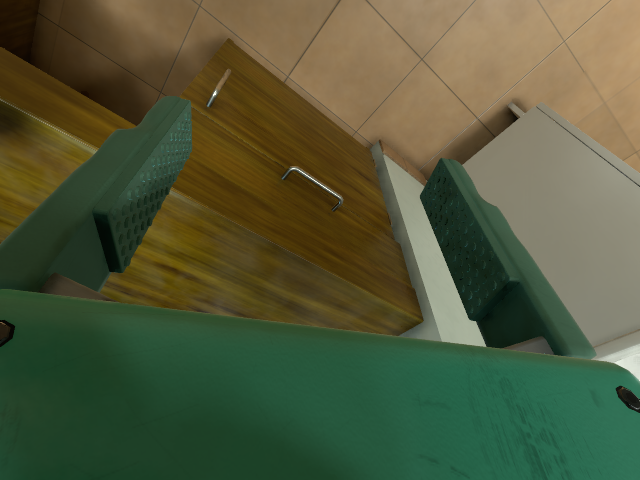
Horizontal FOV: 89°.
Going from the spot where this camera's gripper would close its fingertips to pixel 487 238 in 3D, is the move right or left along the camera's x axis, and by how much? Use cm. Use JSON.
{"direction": "right", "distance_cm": 5.5}

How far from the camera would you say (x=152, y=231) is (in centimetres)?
48.3

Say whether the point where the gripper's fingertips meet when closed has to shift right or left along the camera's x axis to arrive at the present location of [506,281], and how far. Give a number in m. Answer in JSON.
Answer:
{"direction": "right", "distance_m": 0.054}

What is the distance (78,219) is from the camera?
70 mm

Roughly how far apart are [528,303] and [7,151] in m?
0.543

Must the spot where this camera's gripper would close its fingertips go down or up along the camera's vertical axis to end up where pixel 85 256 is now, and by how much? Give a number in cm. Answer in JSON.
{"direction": "down", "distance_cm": 4.1}

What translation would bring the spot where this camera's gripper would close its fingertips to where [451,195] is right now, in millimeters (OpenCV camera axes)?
(53, 19, -12)

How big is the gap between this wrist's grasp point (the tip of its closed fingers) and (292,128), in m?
0.726

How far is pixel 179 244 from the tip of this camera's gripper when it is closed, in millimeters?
422

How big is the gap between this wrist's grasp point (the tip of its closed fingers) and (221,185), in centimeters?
39.5

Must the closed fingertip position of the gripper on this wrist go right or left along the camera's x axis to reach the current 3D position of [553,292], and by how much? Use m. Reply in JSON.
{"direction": "right", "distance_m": 0.066}

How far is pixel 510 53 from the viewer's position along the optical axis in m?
1.012

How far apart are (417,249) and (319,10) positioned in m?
0.729

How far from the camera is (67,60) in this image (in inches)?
39.67

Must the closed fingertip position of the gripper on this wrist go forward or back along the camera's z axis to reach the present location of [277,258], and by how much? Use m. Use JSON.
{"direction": "forward", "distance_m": 0.385}

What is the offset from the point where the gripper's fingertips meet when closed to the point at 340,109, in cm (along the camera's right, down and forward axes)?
(7.1, -41.1, 98.1)

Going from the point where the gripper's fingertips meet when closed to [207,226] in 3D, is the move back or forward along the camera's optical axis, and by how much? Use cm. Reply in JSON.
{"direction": "forward", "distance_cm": 33.7}

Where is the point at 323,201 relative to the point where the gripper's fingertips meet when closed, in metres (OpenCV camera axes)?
(0.008, -0.045, 0.553)

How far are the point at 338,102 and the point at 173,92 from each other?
0.546m

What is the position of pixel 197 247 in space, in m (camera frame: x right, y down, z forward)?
(-0.190, 0.012, 0.507)
